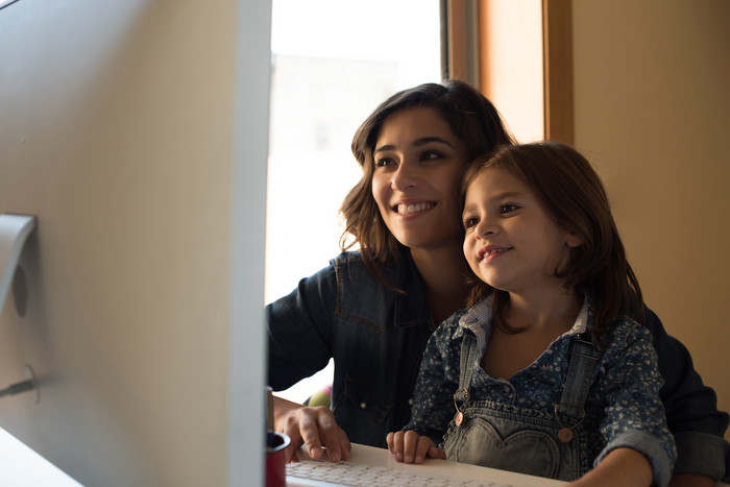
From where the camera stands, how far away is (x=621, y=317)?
1043mm

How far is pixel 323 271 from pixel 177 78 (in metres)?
1.01

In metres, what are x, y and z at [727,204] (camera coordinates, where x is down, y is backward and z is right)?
(-0.14, -2.38, 1.29)

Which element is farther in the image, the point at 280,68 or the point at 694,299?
the point at 694,299

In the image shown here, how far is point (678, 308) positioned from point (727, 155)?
58cm

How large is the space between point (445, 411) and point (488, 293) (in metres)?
0.23

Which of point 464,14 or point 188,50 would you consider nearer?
point 188,50

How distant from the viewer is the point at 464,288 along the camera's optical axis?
4.53ft

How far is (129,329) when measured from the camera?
0.42 metres

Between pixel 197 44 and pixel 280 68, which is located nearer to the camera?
pixel 197 44

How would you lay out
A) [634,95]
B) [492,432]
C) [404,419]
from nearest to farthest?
[492,432], [404,419], [634,95]

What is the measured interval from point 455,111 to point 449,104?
2 centimetres

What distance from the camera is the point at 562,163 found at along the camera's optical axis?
1.15 metres

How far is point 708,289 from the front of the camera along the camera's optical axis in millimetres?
2361

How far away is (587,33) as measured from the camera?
2104mm

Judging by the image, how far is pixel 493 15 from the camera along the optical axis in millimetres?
2141

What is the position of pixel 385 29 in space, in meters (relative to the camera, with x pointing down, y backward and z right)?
(-0.65, -2.01, 0.06)

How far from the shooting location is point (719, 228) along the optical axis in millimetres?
2363

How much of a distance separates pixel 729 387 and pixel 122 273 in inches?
97.0

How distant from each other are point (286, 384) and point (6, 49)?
35.8 inches

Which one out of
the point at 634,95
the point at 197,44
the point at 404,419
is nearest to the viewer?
the point at 197,44

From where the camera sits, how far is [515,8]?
2.08m

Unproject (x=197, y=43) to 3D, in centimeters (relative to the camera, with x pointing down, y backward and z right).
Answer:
(-11, -36, -9)
